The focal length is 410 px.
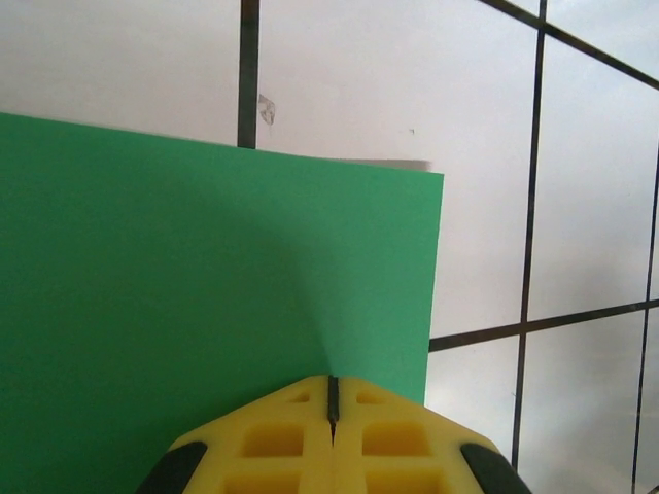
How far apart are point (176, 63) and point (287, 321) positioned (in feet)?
0.182

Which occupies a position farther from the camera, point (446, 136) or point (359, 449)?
point (446, 136)

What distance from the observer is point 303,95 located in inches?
3.46

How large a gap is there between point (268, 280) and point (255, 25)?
0.052 meters

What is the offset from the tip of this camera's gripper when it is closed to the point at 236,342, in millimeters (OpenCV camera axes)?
(-20, -15, -10)

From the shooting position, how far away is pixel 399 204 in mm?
103

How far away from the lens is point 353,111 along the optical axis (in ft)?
0.312

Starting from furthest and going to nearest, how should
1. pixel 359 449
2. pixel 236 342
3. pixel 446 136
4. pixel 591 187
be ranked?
pixel 591 187
pixel 446 136
pixel 236 342
pixel 359 449

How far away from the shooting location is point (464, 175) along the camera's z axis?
11.7 cm

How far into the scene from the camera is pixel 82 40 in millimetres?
66

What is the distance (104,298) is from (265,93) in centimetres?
5.0

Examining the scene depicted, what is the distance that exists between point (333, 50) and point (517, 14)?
0.072 m

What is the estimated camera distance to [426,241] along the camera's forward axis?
4.31 inches

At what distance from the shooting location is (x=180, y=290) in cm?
7.7

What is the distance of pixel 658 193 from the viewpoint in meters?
0.189

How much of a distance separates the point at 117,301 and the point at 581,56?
0.168 m

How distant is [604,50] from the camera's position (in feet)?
0.507

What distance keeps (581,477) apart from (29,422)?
196mm

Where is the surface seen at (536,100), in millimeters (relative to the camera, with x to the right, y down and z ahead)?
(69, -49, 133)

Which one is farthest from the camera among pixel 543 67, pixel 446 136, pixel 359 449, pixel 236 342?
pixel 543 67

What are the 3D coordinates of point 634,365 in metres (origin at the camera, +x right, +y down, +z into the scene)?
(0.143, 0.054, 0.188)

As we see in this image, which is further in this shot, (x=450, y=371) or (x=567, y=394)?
(x=567, y=394)

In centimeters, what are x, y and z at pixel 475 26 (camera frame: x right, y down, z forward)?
(4.2, -6.4, 11.5)

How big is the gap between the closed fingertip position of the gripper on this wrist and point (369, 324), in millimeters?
19

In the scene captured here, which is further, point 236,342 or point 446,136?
point 446,136

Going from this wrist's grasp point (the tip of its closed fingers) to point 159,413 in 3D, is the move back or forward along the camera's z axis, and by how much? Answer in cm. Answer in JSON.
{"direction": "back", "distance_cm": 1.9}

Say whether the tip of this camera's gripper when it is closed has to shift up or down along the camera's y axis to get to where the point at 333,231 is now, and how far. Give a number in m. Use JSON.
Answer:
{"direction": "up", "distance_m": 0.038}
